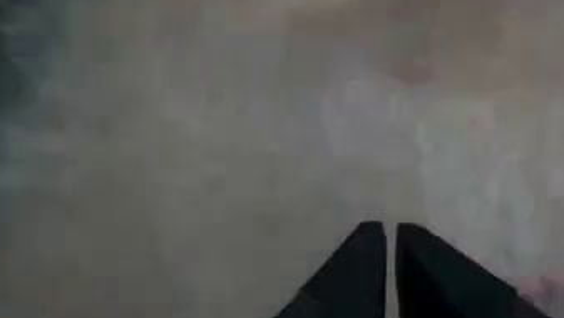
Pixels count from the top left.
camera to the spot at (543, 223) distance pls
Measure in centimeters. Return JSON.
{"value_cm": 28.1}
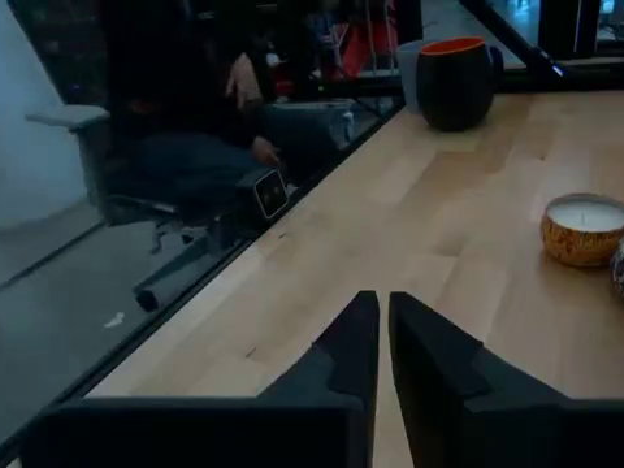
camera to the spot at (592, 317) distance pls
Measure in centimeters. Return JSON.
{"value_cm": 26.5}
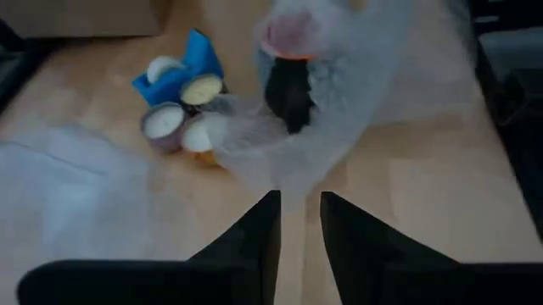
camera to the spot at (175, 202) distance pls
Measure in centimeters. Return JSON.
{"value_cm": 31.4}
